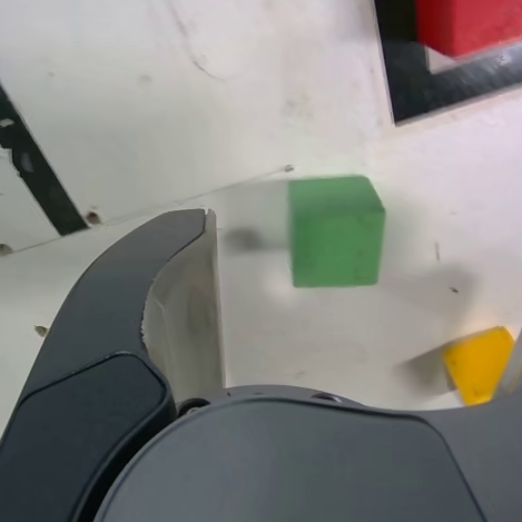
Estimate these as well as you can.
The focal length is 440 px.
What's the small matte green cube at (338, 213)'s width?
roughly 3.9 cm
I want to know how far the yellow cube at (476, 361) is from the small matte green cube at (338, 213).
roughly 15.1 cm
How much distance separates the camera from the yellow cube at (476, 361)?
roughly 26.0 cm
